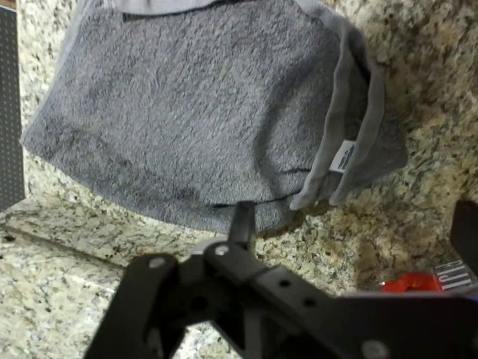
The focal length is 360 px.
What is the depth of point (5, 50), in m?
0.41
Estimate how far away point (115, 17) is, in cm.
34.3
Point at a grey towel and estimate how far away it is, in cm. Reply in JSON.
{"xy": [207, 102], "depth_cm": 34.3}
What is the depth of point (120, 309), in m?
0.09
